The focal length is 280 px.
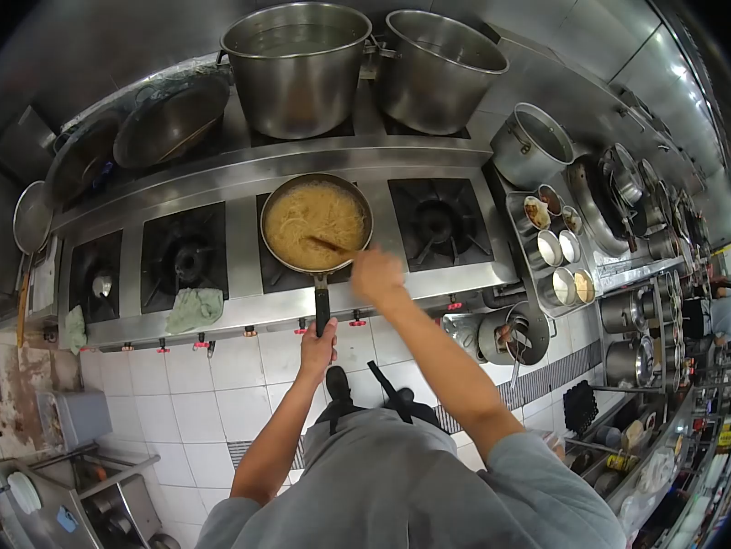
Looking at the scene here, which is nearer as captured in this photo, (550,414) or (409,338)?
(409,338)

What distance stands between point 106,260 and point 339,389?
3.933 ft

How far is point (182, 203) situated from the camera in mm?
751

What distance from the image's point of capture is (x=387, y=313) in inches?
16.41

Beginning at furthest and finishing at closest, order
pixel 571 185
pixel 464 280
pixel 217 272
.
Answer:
pixel 571 185 > pixel 464 280 > pixel 217 272

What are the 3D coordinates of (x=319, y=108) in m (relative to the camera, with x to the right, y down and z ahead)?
(-0.121, -0.459, 0.672)

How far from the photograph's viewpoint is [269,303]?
2.333ft

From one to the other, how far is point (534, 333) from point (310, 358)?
1.01 m

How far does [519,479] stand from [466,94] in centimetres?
87.6

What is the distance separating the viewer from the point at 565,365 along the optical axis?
160.0cm

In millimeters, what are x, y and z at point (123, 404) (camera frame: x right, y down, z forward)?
(-1433, 740, 1063)

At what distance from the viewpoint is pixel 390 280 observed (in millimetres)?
439

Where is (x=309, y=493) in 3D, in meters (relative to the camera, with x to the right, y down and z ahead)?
(-0.063, 0.247, 0.244)

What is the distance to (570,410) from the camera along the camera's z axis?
1.47 metres

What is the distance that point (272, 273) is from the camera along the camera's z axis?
71.0cm

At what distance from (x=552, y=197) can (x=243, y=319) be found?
1.09 meters

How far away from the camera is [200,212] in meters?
0.74

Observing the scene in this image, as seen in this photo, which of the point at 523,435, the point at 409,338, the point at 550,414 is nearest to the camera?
the point at 523,435

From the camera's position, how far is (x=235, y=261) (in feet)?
2.32

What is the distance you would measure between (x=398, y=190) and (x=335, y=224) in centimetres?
24.9

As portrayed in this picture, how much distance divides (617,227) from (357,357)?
1.50 metres

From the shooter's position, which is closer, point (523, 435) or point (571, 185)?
point (523, 435)

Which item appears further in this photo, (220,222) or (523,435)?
(220,222)
